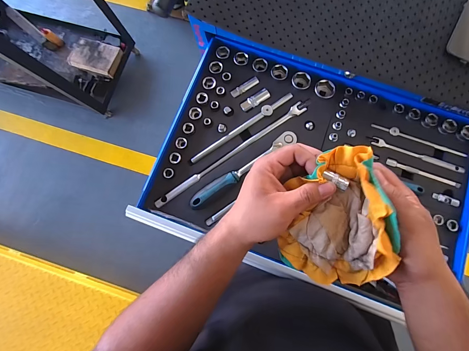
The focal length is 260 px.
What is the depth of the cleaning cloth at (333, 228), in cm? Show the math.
Edges: (342, 145), (342, 283)
Physical size ≈ 14.9 cm
Size in the image = 283 − 145 = 138 px
Distance = focal length × physical size ÷ size in the image = 260 × 14.9 ÷ 138 = 28.1 cm
